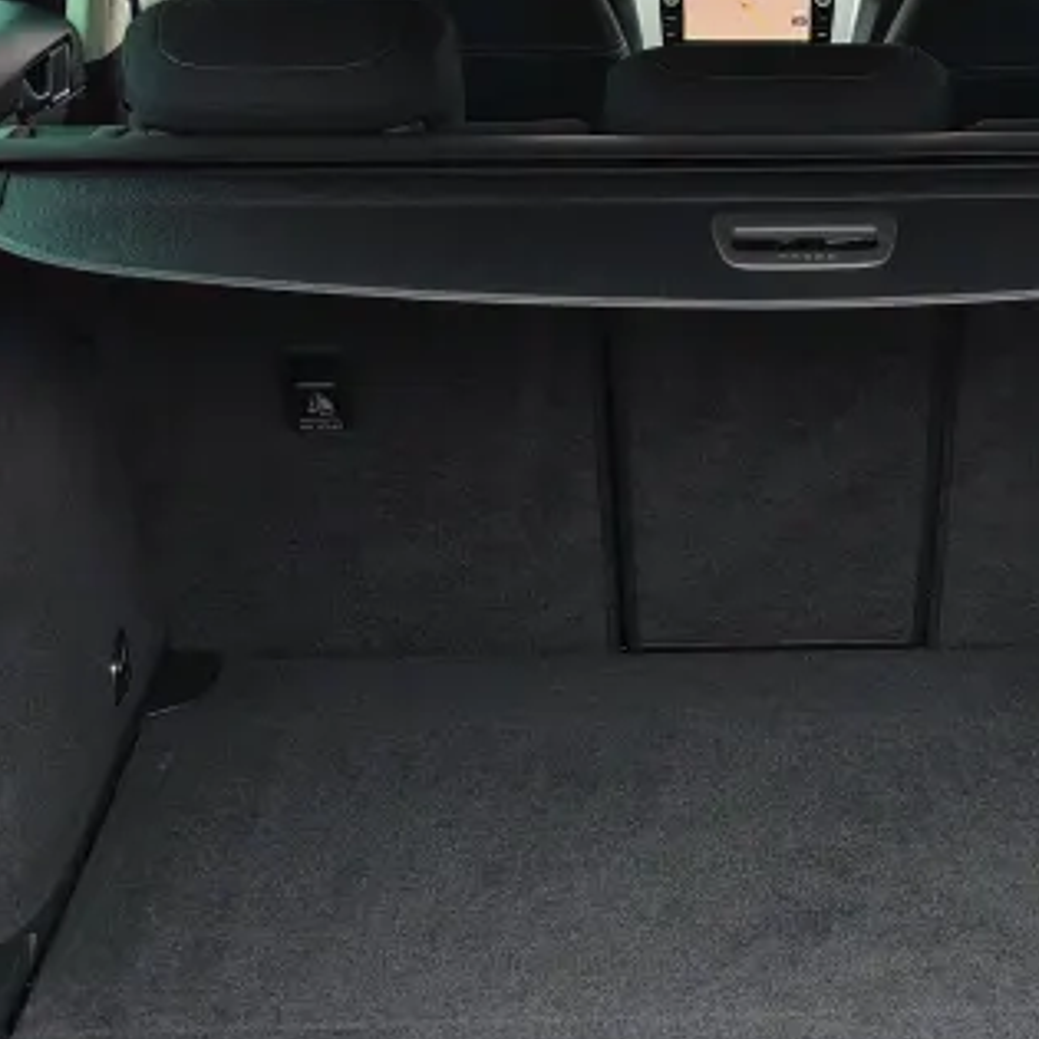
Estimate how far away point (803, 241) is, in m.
1.749
